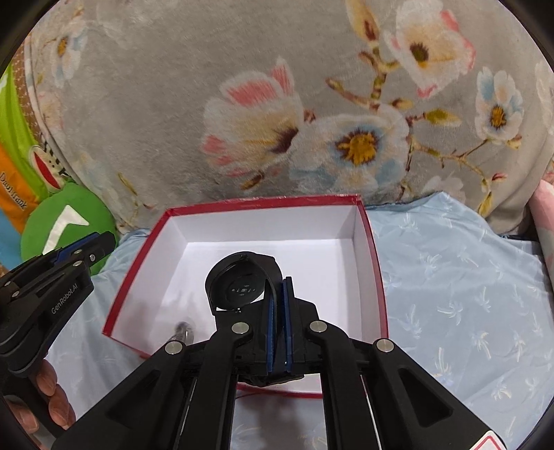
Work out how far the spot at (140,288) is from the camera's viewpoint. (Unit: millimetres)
The depth is 274 mm.

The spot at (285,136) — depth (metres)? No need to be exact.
Depth: 0.31 m.

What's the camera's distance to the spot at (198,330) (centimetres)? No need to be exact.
It's about 27 cm away.

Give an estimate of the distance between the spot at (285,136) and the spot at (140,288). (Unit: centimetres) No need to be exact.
Estimated: 33 cm.

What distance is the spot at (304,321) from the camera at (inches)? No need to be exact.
It's 3 in away.

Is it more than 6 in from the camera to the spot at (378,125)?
yes

